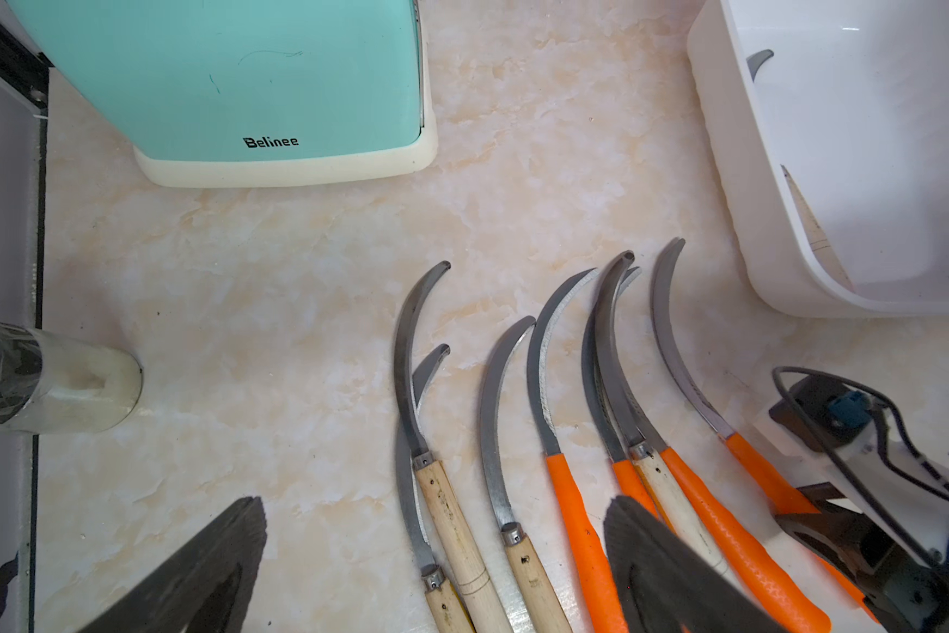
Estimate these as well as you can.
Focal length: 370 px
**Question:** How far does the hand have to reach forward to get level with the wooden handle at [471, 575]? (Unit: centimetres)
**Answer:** 9 cm

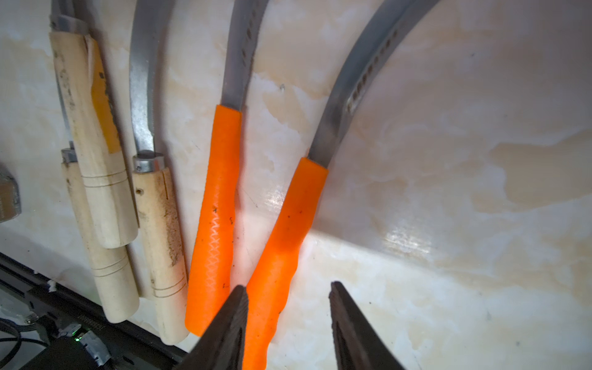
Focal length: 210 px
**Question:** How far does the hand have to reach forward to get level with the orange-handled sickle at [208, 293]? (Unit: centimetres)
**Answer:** 3 cm

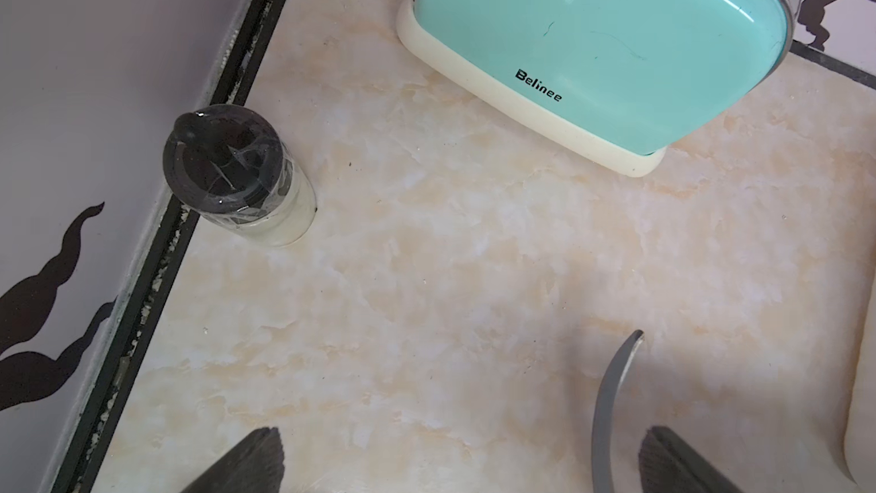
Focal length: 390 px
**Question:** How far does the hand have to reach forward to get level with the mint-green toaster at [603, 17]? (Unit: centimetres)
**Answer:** 21 cm

